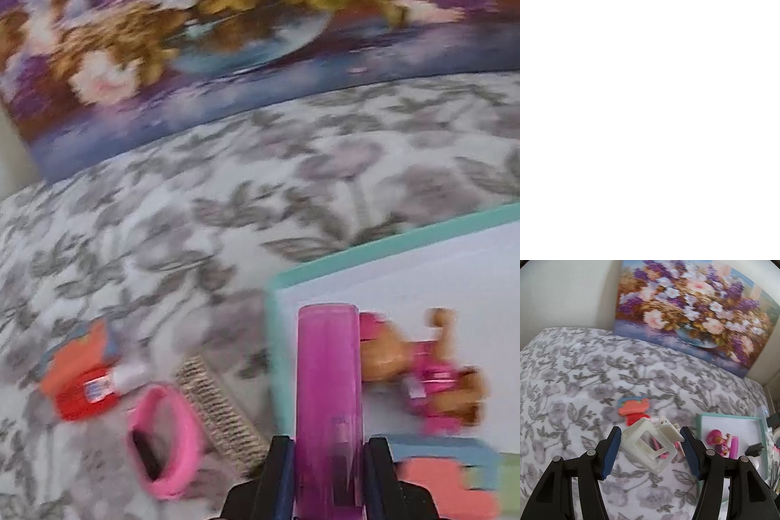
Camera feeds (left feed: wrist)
If you measured from the camera, would the translucent magenta tube at pixel (328, 403) or the pink wristband at pixel (163, 438) be closer?
the translucent magenta tube

What distance separates the translucent magenta tube at pixel (328, 403) from the bristle brush at pixel (222, 413)?
approximately 0.120 m

camera to the bristle brush at pixel (222, 413) distance pls
approximately 0.219 m

Of the point at (214, 168) and the orange-red toy at pixel (85, 382), which has the smaller depth?
the orange-red toy at pixel (85, 382)

What's the distance from my viewpoint to the point at (248, 502)?
approximately 0.088 m

Does the point at (515, 150) sit beyond the 0.6 m mark from the camera? Write 1 for yes and 0 for no.
0

